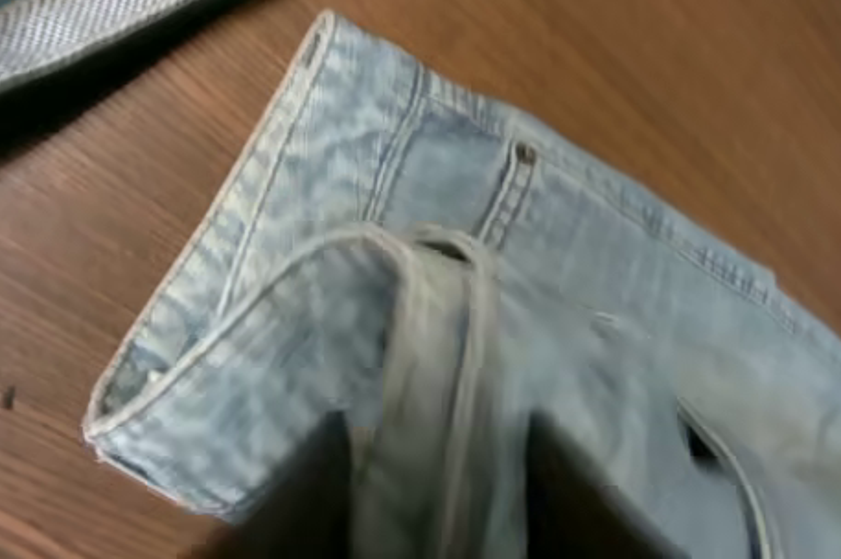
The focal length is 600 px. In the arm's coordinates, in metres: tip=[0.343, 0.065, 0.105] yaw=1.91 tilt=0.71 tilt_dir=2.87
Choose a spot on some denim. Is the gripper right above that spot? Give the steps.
Denim: pixel (462, 212)
Where the gripper would land: (287, 365)
Offset right in the image: about 0.066 m
Offset up in the image: about 0.056 m
Image right, in the arm's axes = (cos(yaw), sin(yaw)) = (cos(1.91), sin(1.91)) = (-0.333, 0.943)
Image up, in the arm's axes = (-sin(yaw), cos(yaw)) = (-0.943, -0.333)
Move = offset right * image right + offset up * image up = 0.066 * (-0.333, 0.943) + 0.056 * (-0.943, -0.333) = (-0.075, 0.044) m
Target = tip + move = (0.343, 0.065) + (-0.075, 0.044) = (0.268, 0.109) m
Distance to move = sqrt((-0.075)^2 + 0.044^2) = 0.087 m
Lined up (within 0.02 m)? 0.087 >= 0.02, so no
